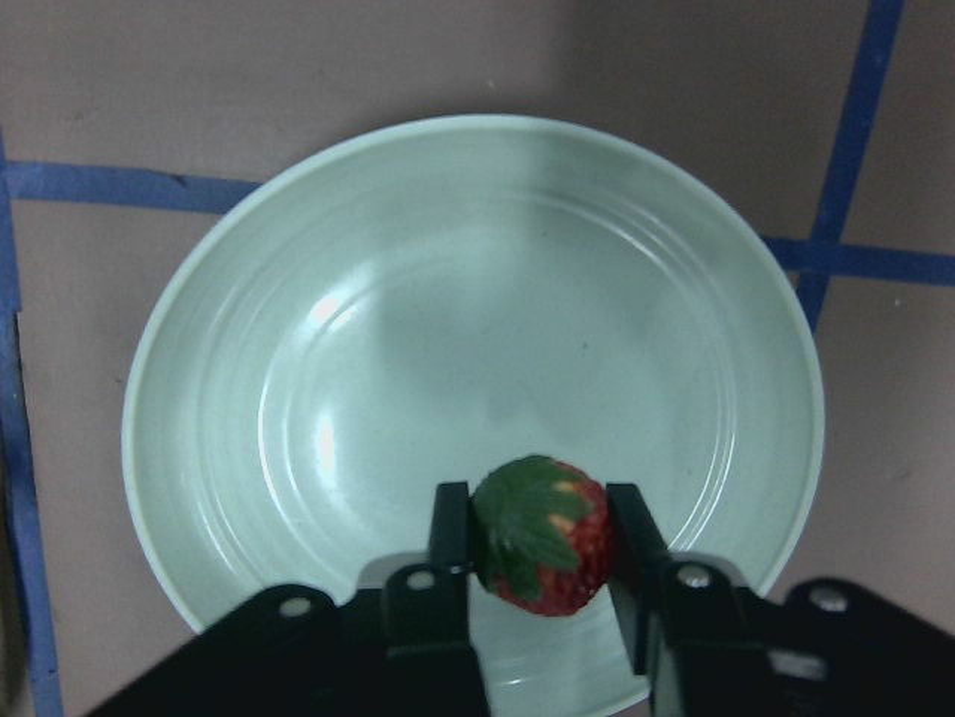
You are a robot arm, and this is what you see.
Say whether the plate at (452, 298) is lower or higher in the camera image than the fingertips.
Higher.

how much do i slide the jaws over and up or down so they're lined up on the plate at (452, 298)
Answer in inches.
0.9 inches to the left; 1.8 inches up.

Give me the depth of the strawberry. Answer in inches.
Around 5.2 inches.

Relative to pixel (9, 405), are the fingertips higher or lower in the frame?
Lower.

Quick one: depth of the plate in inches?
Around 7.7 inches.

